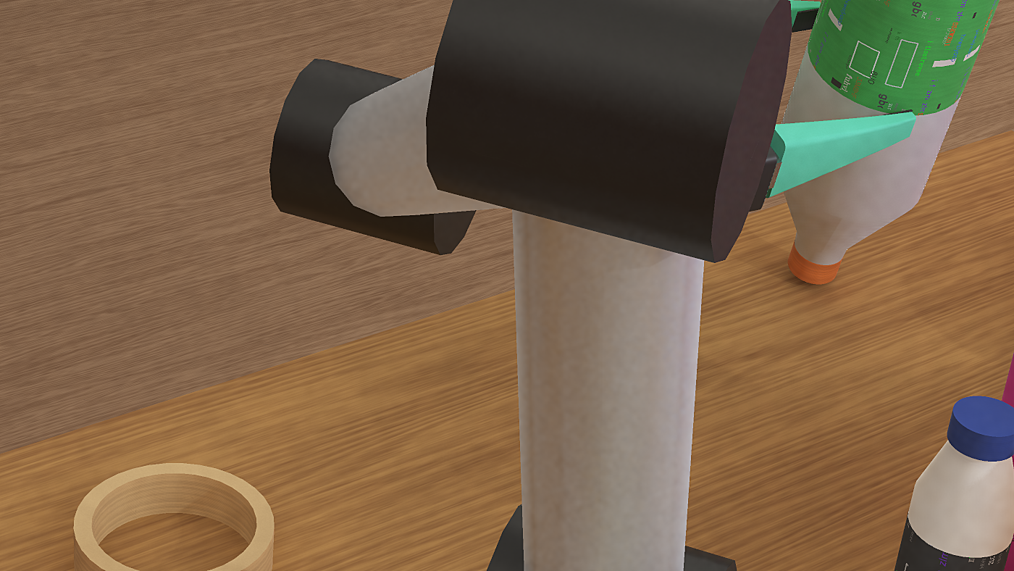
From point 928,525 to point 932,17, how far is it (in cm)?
29.6

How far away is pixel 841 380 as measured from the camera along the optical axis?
4.006 feet

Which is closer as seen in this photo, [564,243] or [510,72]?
[510,72]

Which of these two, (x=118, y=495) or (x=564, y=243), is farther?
(x=118, y=495)

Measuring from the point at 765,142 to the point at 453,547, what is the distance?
453mm

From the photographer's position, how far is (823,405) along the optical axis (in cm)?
119.8

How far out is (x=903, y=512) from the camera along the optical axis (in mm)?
1122

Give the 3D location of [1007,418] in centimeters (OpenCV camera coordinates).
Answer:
(21.4, 5.7, 94.0)

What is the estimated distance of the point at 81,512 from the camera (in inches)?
40.24

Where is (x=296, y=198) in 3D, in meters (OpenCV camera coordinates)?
(-0.102, -0.042, 1.061)

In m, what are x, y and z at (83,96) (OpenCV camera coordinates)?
(-0.543, -0.243, 2.820)

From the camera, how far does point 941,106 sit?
46.23 inches

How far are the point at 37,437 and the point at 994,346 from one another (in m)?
1.203

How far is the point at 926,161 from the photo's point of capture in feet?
3.958

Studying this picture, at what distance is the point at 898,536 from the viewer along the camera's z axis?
3.624 feet

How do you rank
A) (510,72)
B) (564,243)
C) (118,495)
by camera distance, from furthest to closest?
(118,495) > (564,243) > (510,72)

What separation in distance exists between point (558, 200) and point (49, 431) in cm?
166.5

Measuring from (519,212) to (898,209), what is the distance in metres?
0.601

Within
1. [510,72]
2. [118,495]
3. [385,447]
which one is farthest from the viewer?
[385,447]

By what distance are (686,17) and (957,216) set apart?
2.702ft

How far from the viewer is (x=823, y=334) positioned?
49.58 inches

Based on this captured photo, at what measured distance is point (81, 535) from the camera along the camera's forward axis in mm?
1008
